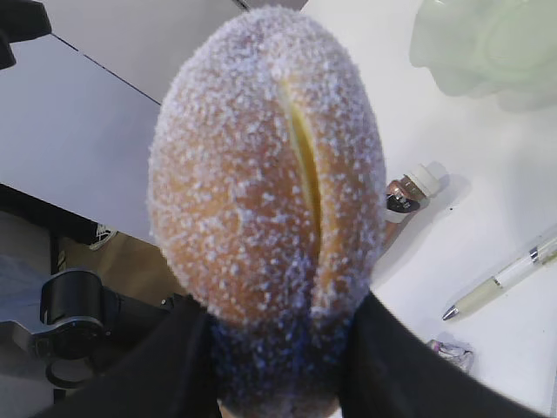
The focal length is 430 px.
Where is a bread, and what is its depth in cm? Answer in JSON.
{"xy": [265, 199], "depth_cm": 8.2}
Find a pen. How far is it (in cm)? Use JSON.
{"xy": [544, 252], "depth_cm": 34.0}
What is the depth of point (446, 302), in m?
0.383
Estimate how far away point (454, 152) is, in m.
0.445
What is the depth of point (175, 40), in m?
1.053
